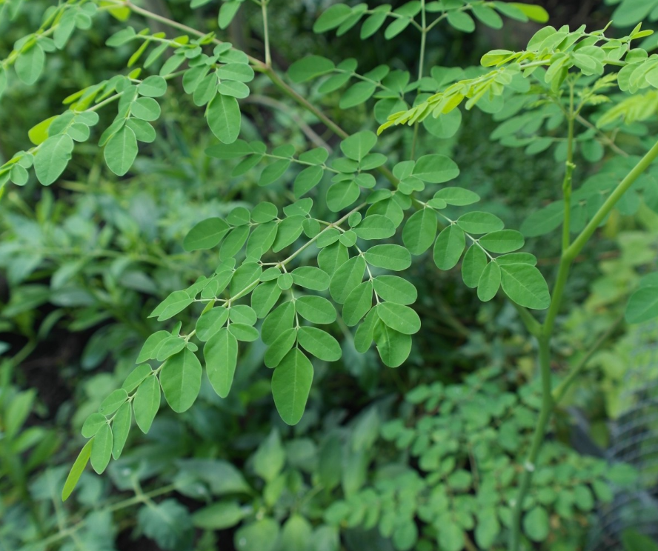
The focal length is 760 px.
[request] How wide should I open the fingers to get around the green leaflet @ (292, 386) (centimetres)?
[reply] 1.1 cm
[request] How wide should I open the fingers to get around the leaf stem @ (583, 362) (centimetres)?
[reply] 0.3 cm
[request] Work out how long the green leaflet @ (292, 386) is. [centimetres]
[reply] 2.2 cm
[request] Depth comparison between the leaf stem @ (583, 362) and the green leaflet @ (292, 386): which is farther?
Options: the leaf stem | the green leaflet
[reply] the leaf stem
